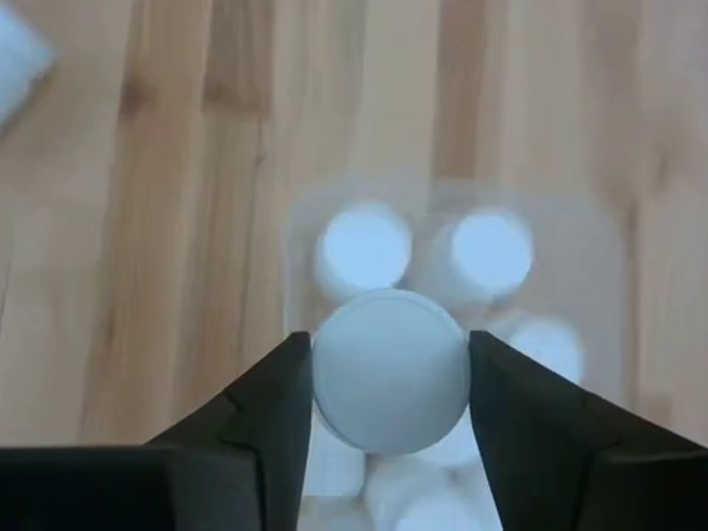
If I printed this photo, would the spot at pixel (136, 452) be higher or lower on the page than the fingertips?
Lower

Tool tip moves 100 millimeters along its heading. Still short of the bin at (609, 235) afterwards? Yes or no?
Yes

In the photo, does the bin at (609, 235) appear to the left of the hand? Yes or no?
No

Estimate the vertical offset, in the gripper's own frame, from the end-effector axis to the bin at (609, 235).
Down: 26 millimeters

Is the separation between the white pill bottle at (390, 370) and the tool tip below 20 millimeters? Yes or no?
Yes

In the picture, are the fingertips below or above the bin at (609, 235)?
Below

